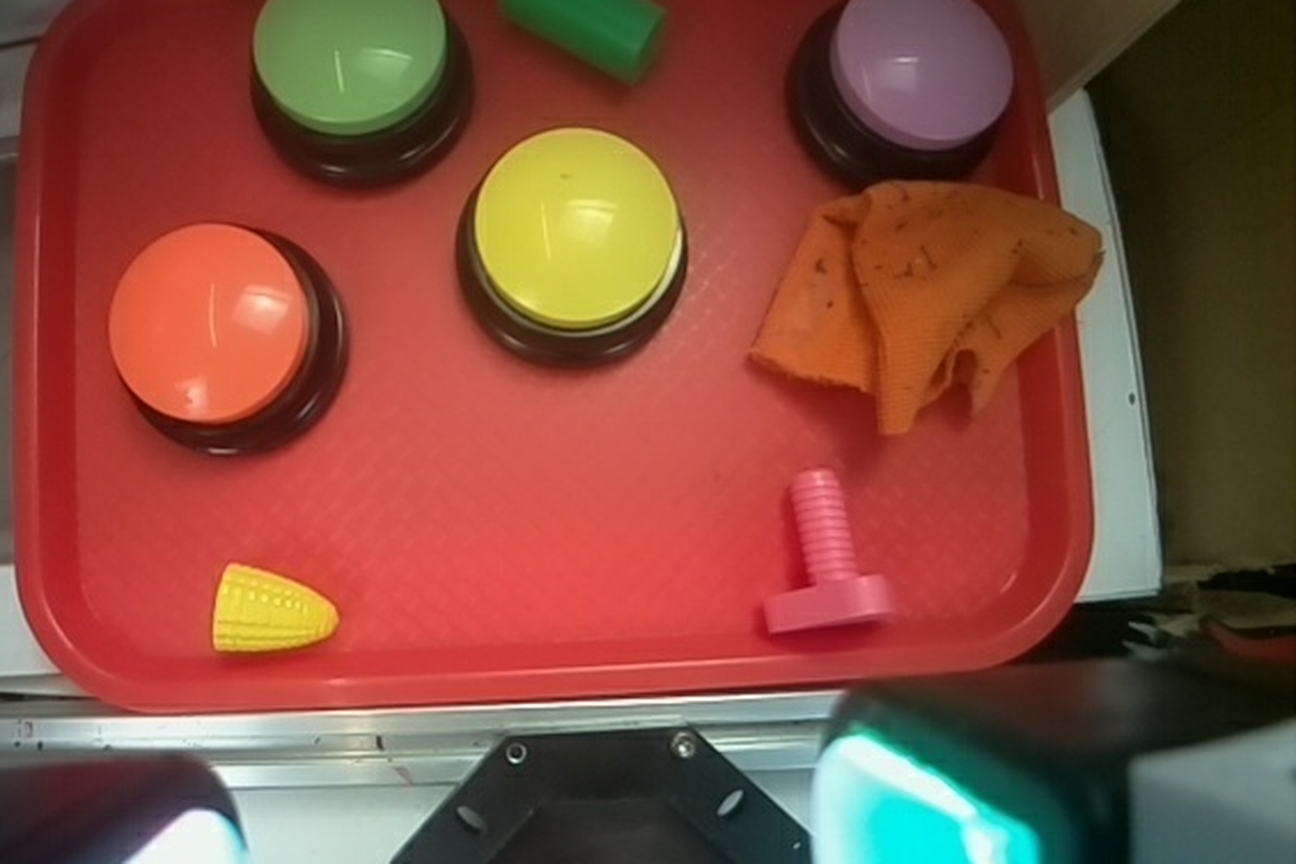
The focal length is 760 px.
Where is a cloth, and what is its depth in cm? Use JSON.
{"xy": [923, 285], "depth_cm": 26.7}
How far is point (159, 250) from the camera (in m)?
0.262
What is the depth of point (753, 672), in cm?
28.0
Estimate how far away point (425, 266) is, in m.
0.294
